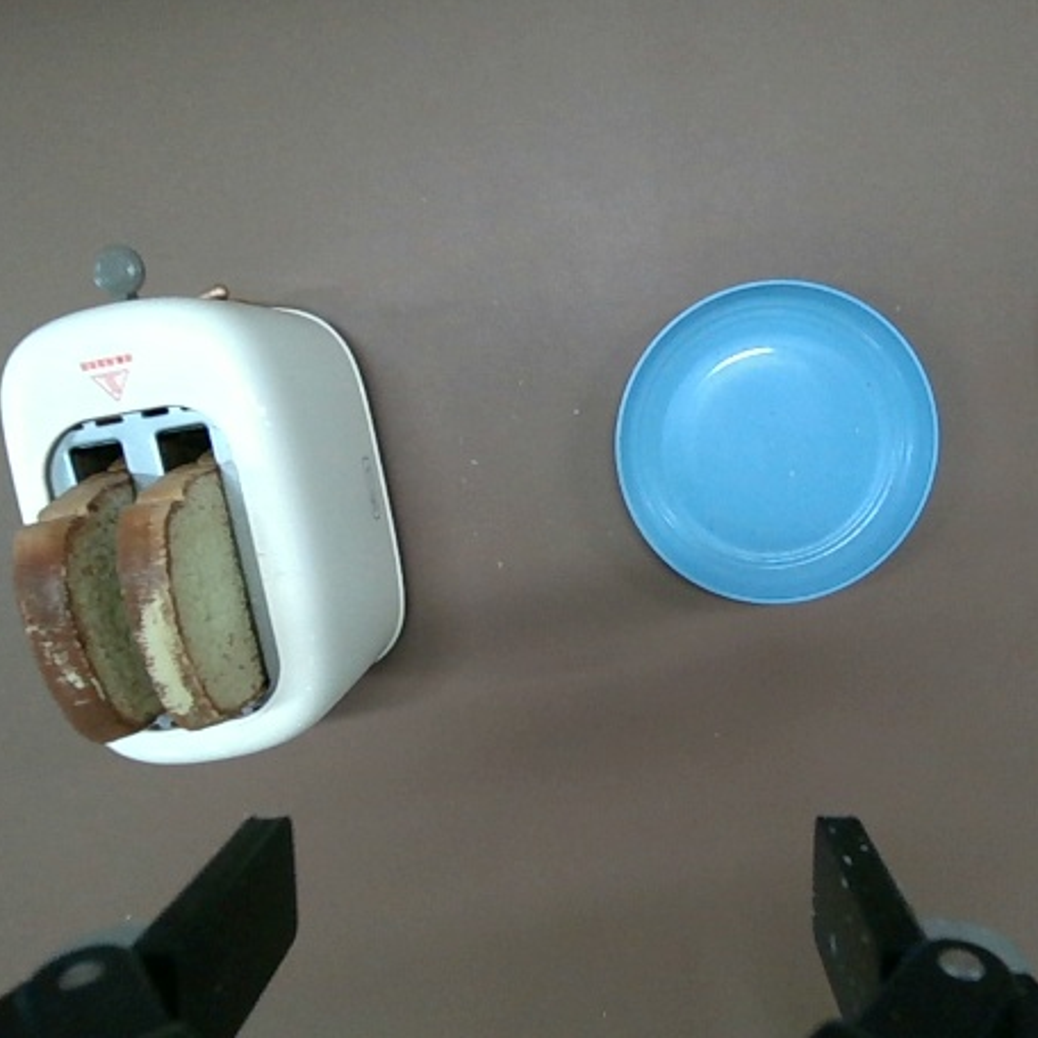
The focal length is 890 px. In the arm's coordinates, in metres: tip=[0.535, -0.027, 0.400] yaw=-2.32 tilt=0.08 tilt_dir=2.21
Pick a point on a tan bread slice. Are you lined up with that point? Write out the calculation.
Tan bread slice: pixel (67, 583)
Where the gripper would land: (605, 493)
Offset right in the image: about -0.206 m
Offset up in the image: about 0.005 m (measured in the arm's xy plane; from this camera angle, the point appears below the landing spot)
Image right, in the arm's axes = (cos(yaw), sin(yaw)) = (cos(-2.32), sin(-2.32)) = (-0.681, -0.732)
Image up, in the arm's axes = (-sin(yaw), cos(yaw)) = (0.732, -0.681)
Move = offset right * image right + offset up * image up = -0.206 * (-0.681, -0.732) + 0.005 * (0.732, -0.681) = (0.144, 0.147) m
New position = tip + move = (0.535, -0.027) + (0.144, 0.147) = (0.679, 0.120) m
Distance to move = sqrt(0.144^2 + 0.147^2) = 0.206 m
Lined up (within 0.02 m)? 0.206 >= 0.02, so no
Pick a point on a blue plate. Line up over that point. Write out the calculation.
Blue plate: pixel (779, 424)
Where the gripper would land: (605, 493)
Offset right in the image: about 0.112 m
Offset up in the image: about 0.043 m
Image right, in the arm's axes = (cos(yaw), sin(yaw)) = (cos(-2.32), sin(-2.32)) = (-0.681, -0.732)
Image up, in the arm's axes = (-sin(yaw), cos(yaw)) = (0.732, -0.681)
Move = offset right * image right + offset up * image up = 0.112 * (-0.681, -0.732) + 0.043 * (0.732, -0.681) = (-0.045, -0.111) m
New position = tip + move = (0.535, -0.027) + (-0.045, -0.111) = (0.490, -0.138) m
Distance to move = sqrt((-0.045)^2 + (-0.111)^2) = 0.120 m
Lined up before moving (within 0.02 m)? 0.120 >= 0.02, so no
